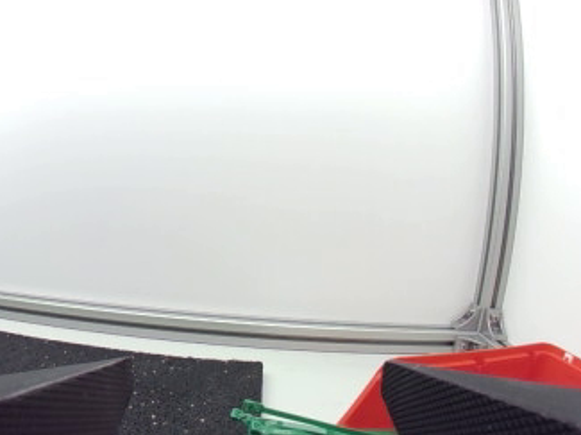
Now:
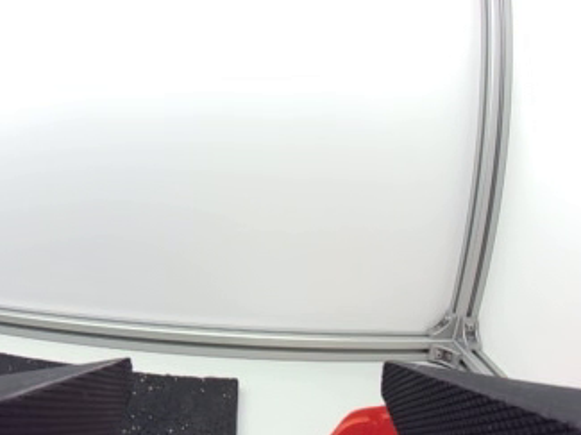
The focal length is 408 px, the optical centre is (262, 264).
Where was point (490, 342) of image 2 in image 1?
[515, 334]
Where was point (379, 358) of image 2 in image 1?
[403, 350]
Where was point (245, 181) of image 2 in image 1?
[271, 170]
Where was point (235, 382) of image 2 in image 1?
[259, 365]
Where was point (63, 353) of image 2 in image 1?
[79, 337]
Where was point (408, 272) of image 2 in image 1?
[430, 265]
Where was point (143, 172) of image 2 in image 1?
[171, 160]
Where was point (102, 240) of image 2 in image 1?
[127, 227]
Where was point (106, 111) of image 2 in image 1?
[137, 101]
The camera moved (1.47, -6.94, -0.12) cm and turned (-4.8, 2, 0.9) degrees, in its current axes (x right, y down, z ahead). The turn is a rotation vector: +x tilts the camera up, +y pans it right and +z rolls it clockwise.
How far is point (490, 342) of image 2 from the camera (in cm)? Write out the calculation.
Same point in image 1: (515, 334)
Lens distortion: too large to triangulate
Depth ≈ 56.5 cm
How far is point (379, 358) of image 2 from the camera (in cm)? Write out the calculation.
Same point in image 1: (403, 350)
Lens distortion: too large to triangulate
Depth ≈ 62.9 cm
